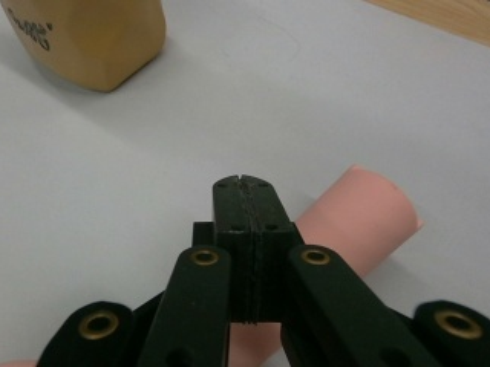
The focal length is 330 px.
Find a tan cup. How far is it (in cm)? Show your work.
Position in the image: (94, 38)
Edge pixels: (25, 45), (161, 45)
Size in pixels = 161 - 25 = 136 px
Physical size: about 6.8 cm
Depth = focal length * physical size / size in pixels = 330 * 6.8 / 136 = 16.5 cm
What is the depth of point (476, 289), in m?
0.123
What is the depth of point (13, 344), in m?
0.114
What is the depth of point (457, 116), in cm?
16.9
